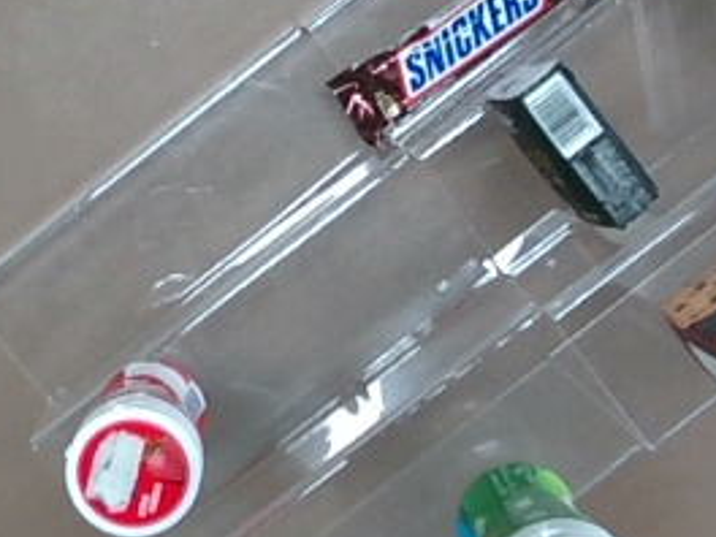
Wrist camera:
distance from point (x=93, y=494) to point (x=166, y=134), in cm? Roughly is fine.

Roughly 22cm.

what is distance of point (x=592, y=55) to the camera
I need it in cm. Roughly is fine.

58cm or so.

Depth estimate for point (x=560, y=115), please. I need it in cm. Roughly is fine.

That's 44cm.

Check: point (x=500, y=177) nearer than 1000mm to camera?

yep

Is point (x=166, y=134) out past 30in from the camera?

nope

